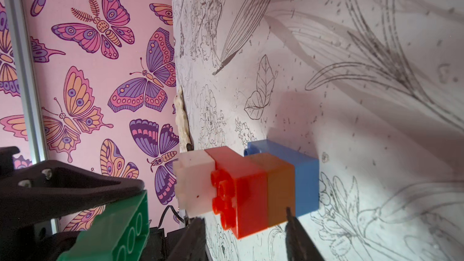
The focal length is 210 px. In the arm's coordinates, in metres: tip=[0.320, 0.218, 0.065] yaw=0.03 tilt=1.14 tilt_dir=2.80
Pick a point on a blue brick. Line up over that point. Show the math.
Blue brick: pixel (305, 164)
Going straight down, the gripper lands at: (337, 199)
Gap right in the picture ≈ -0.015 m
Gap up in the picture ≈ 0.016 m
Picture right, in the arm's axes = (cos(yaw), sin(yaw)) = (cos(0.03), sin(0.03)) = (1.000, 0.030)
Picture up, in the arm's axes = (-sin(yaw), cos(yaw)) = (-0.030, 1.000)
Move = gap right · picture right + gap up · picture up = -0.015 · (1.000, 0.030) + 0.016 · (-0.030, 1.000) = (-0.015, 0.016) m
Target = tip + move = (0.320, 0.218) + (-0.015, 0.016) = (0.305, 0.234) m
Length of the move = √((-0.015)² + 0.016²) = 0.022 m
Already lined up (within 0.02 m)? 0.022 ≥ 0.02, so no
